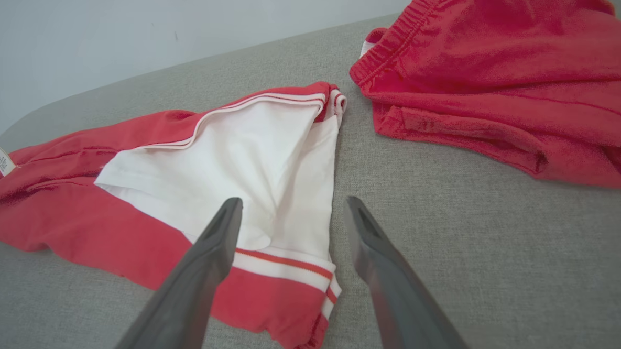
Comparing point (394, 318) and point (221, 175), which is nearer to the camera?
point (394, 318)

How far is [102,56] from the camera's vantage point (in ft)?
1.870

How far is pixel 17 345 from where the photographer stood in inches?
7.12

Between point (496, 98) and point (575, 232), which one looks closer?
point (575, 232)

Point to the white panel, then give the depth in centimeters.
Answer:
(239,163), 17.6 centimeters

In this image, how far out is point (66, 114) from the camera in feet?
1.337

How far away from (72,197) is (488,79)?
33.1 cm

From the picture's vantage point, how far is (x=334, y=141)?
17.8cm

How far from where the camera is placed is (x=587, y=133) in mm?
117

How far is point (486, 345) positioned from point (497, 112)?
0.389 ft

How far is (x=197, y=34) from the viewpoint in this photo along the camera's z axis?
51.0cm

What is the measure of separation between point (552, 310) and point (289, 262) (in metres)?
0.115

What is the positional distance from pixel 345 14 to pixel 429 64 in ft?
1.116

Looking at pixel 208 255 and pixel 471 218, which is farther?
pixel 471 218

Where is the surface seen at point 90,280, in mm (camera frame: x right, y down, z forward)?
(-176, 84, 188)

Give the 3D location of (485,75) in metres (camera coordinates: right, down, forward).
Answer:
(0.100, -0.057, 0.155)

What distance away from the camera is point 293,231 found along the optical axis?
0.146 m

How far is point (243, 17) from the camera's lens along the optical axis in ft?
1.562
